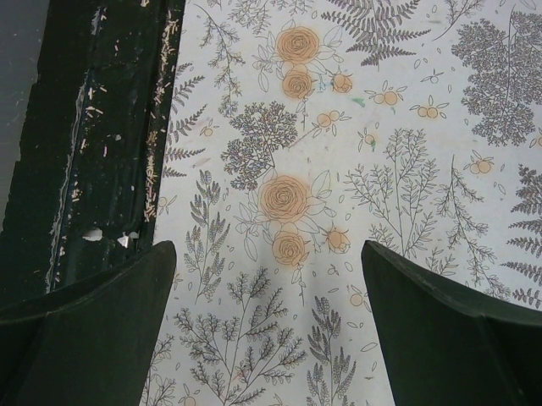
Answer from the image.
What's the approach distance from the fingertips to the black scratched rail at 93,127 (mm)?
I'd say 176mm.
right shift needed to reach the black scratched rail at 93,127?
No.
